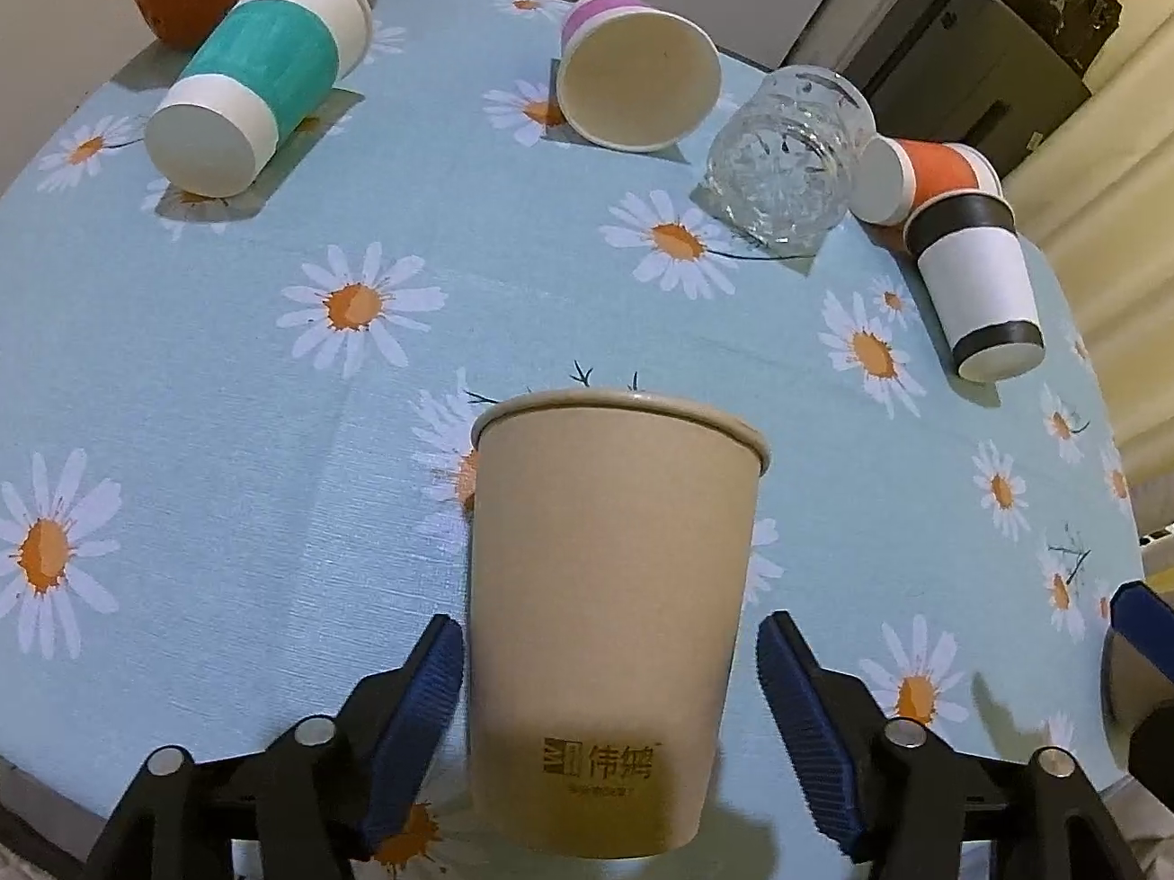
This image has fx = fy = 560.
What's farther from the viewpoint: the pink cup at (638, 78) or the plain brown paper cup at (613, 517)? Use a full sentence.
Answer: When the pink cup at (638, 78) and the plain brown paper cup at (613, 517) are compared by camera distance, the farther is the pink cup.
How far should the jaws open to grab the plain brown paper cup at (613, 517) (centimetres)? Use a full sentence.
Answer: The breadth of the plain brown paper cup at (613, 517) is about 5.3 centimetres.
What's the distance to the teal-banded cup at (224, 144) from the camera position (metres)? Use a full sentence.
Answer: The distance between the lens and the teal-banded cup at (224, 144) is 0.130 metres.
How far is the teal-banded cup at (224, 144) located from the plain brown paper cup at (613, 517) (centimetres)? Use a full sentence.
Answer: The Euclidean distance from the teal-banded cup at (224, 144) to the plain brown paper cup at (613, 517) measures 18.6 centimetres.
